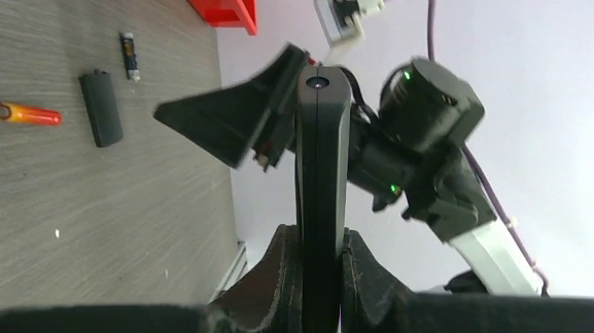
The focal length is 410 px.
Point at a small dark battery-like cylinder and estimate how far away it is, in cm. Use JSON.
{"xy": [127, 36], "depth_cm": 36.3}
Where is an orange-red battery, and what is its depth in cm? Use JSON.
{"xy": [12, 113], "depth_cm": 21.7}
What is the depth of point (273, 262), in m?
0.103
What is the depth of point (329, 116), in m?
0.093
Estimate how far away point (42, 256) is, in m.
0.246
